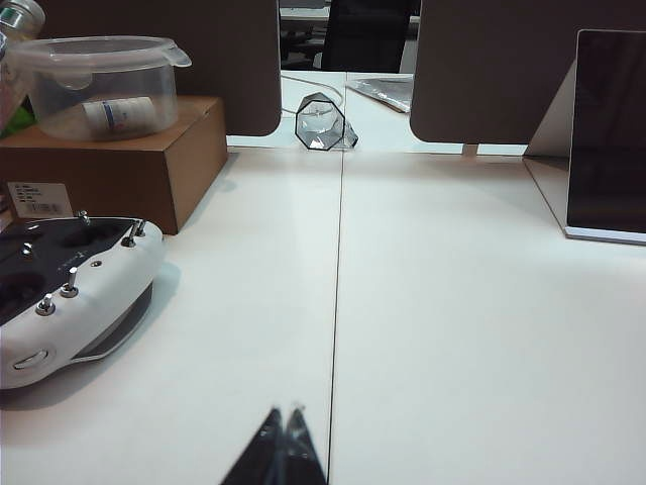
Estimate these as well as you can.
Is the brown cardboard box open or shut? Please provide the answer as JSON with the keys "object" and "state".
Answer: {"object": "brown cardboard box", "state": "shut"}
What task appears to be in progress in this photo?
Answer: No clear task; the gripper holds nothing
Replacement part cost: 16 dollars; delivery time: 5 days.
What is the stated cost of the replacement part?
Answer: The stated cost of the replacement part is 16 dollars.
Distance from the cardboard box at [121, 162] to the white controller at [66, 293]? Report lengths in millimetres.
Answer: The distance is about 188 mm.
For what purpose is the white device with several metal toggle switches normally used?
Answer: It is normally used to control a machine, such as a drone or model aircraft, remotely.
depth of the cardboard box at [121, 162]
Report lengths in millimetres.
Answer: Looks like 440 mm.
